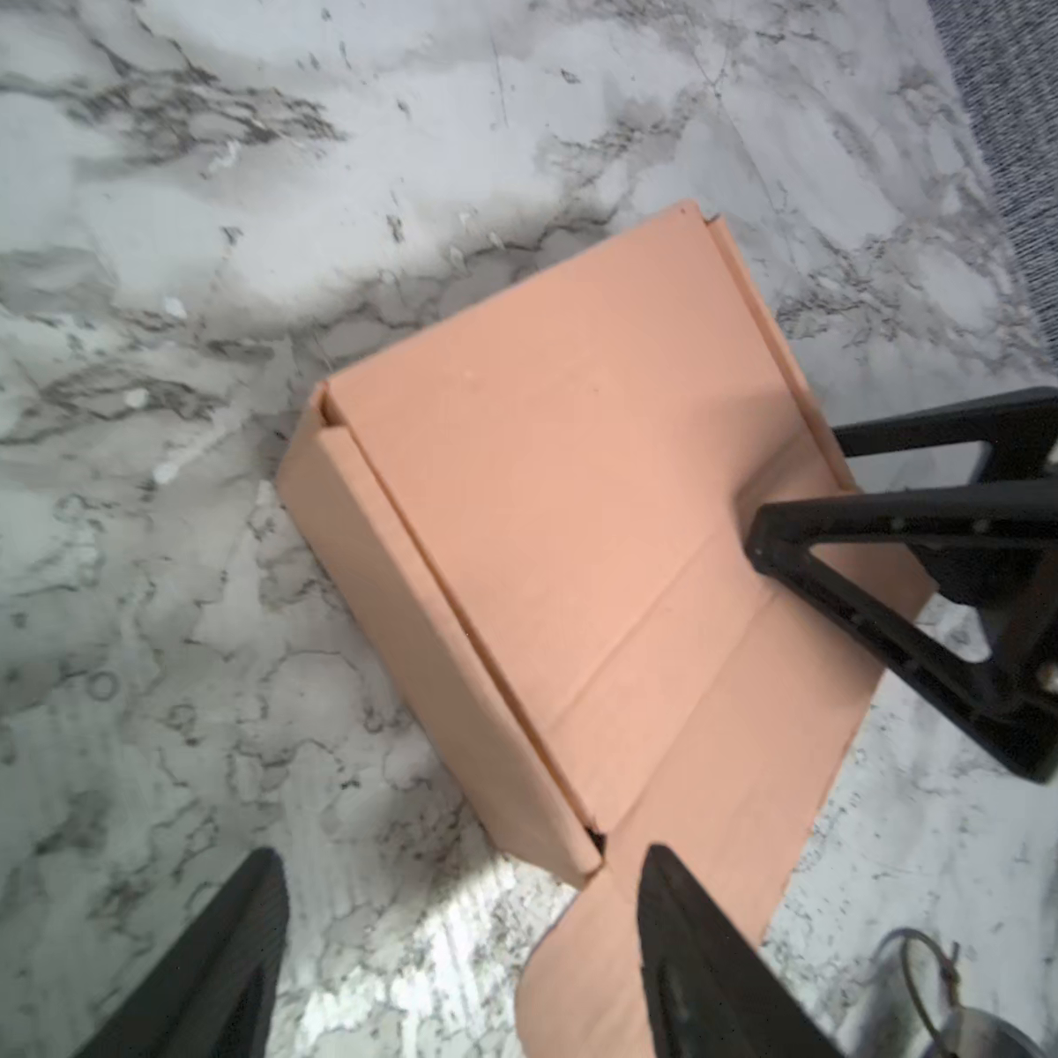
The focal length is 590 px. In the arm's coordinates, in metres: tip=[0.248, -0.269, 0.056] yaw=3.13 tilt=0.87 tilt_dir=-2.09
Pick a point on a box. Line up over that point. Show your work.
Box: pixel (530, 472)
Going straight down, the gripper lands at: (353, 826)
Error right in the picture: about 0.020 m
Error up in the picture: about 0.068 m
Picture right, in the arm's axes = (cos(yaw), sin(yaw)) = (cos(3.13), sin(3.13)) = (-1.000, 0.012)
Picture up, in the arm's axes = (-sin(yaw), cos(yaw)) = (-0.012, -1.000)
Move = error right * picture right + error up * picture up = 0.020 * (-1.000, 0.012) + 0.068 * (-0.012, -1.000) = (-0.021, -0.068) m
Target = tip + move = (0.248, -0.269) + (-0.021, -0.068) = (0.227, -0.337) m
Distance to move = sqrt((-0.021)^2 + (-0.068)^2) = 0.071 m
Lined up before the move (within 0.02 m)? 0.071 >= 0.02, so no
